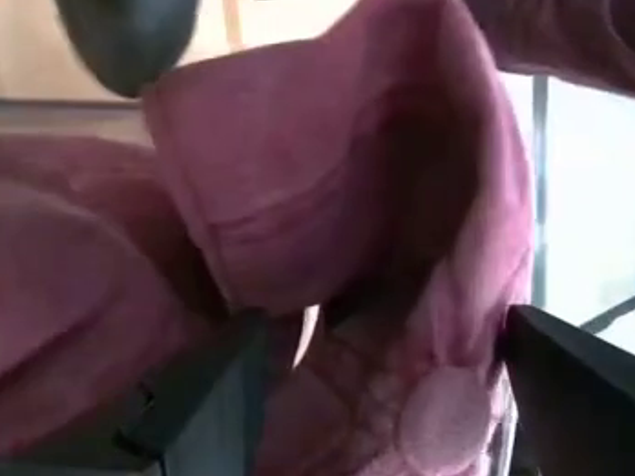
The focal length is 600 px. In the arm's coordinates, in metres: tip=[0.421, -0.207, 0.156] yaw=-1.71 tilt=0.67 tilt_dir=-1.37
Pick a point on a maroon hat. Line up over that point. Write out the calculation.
Maroon hat: at (349, 227)
Spot straight below the gripper: (397, 328)
Offset right in the image ~ -0.002 m
Offset up in the image ~ 0.018 m
Image right, in the arm's axes = (cos(yaw), sin(yaw)) = (cos(-1.71), sin(-1.71)) = (-0.139, -0.990)
Image up, in the arm's axes = (-sin(yaw), cos(yaw)) = (0.990, -0.139)
Move = offset right * image right + offset up * image up = -0.002 * (-0.139, -0.990) + 0.018 * (0.990, -0.139) = (0.018, -0.001) m
New position = tip + move = (0.421, -0.207) + (0.018, -0.001) = (0.439, -0.208) m
Length of the move = sqrt(0.018**2 + (-0.001)**2) = 0.018 m
Lined up to begin with (within 0.02 m)? 0.018 < 0.02, so yes
